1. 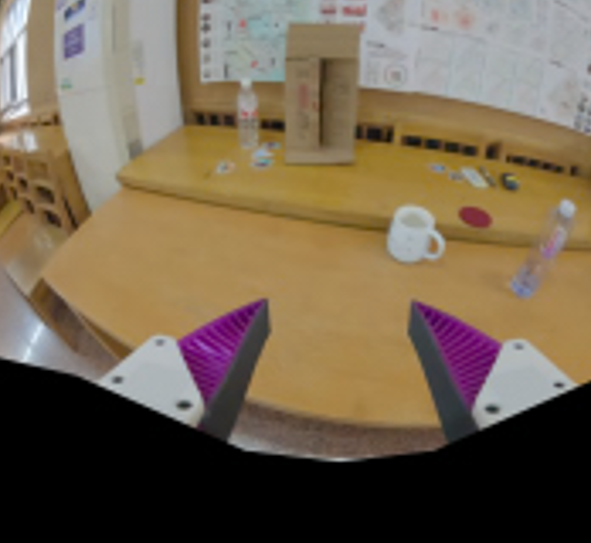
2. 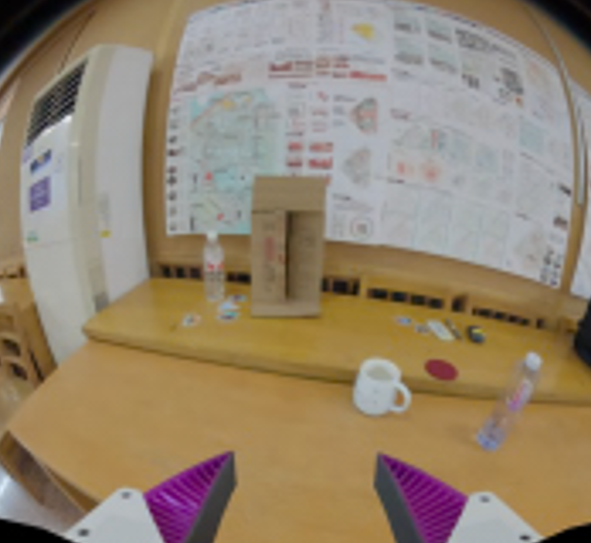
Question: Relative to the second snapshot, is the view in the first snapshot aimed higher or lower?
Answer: Lower.

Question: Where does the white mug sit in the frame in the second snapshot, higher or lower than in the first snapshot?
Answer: Lower.

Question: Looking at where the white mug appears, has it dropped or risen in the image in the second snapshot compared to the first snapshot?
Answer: Dropped.

